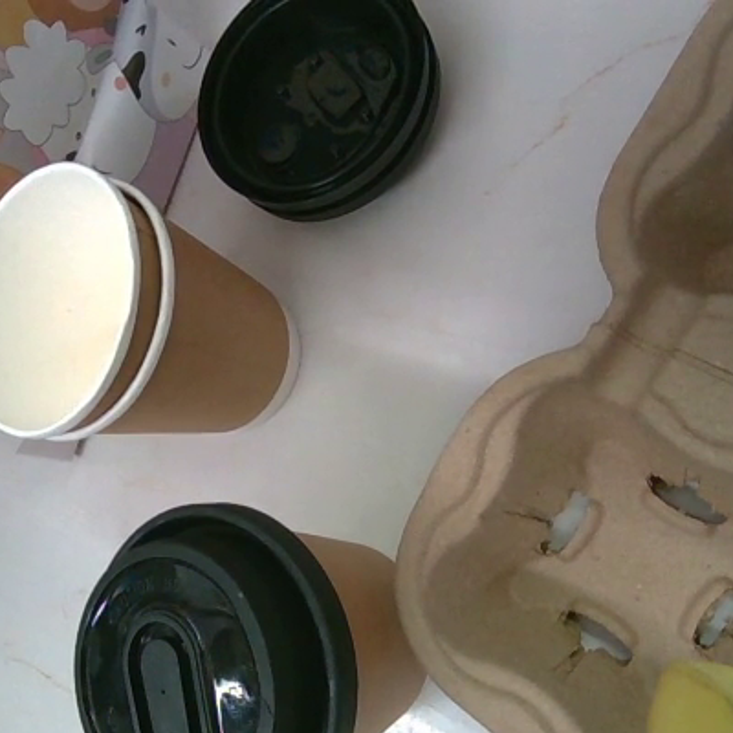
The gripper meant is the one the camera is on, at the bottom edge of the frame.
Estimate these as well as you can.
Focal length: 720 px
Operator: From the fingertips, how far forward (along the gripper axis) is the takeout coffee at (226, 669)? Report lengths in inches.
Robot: 2.3 inches.
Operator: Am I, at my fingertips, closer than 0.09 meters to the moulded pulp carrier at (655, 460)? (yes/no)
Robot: No.
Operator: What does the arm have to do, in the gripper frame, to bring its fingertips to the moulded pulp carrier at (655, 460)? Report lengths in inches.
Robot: Right: 3.9 inches, then down: 0.8 inches, then forward: 4.2 inches.
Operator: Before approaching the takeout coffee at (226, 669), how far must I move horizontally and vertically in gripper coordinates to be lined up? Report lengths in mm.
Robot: Left: 16 millimeters, then down: 54 millimeters.
